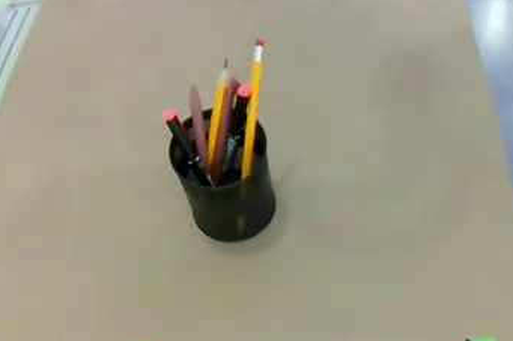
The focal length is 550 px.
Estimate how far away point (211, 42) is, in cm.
64.5
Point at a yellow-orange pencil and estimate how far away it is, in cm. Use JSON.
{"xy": [248, 141], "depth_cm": 45.4}
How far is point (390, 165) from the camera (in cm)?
54.9
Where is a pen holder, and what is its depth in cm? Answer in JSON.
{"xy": [232, 211], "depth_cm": 46.4}
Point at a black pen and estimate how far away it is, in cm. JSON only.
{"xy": [172, 119], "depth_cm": 43.8}
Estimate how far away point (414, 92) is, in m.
0.60
